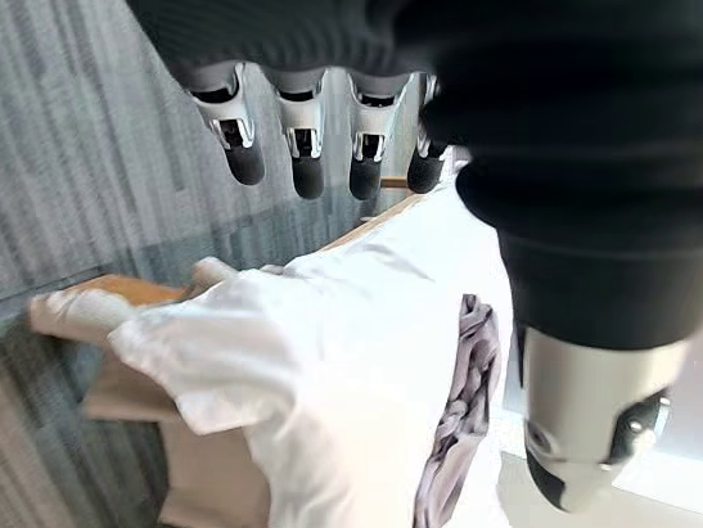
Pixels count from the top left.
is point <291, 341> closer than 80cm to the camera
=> yes
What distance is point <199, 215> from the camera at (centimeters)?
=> The depth is 82.8cm.
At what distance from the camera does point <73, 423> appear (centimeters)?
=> Looks like 67.5cm.
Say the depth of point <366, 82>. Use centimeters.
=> About 13.7cm.
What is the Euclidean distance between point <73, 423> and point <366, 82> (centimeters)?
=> Roughly 77.6cm.
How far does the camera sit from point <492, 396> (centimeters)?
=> 61.3cm from the camera.
